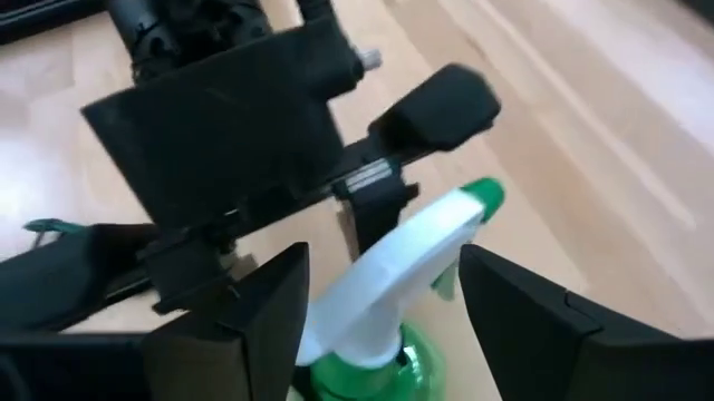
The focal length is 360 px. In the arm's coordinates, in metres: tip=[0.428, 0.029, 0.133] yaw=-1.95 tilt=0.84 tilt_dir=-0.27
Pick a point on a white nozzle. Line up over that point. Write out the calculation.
White nozzle: at (385, 279)
Where the gripper would land: (390, 260)
Gap right in the picture ≈ -0.001 m
Gap up in the picture ≈ -0.007 m
Picture right, in the arm's axes = (cos(yaw), sin(yaw)) = (cos(-1.95), sin(-1.95)) = (-0.370, -0.929)
Picture up, in the arm's axes = (-sin(yaw), cos(yaw)) = (0.929, -0.370)
Move = gap right × picture right + gap up × picture up = -0.001 × (-0.370, -0.929) + (-0.007) × (0.929, -0.370) = (-0.006, 0.004) m
Goal = tip + move = (0.428, 0.029) + (-0.006, 0.004) = (0.422, 0.033) m
Distance to move = √((-0.006)² + 0.004²) = 0.007 m
Lined up before the move (within 0.02 m)? 0.007 < 0.02, so yes
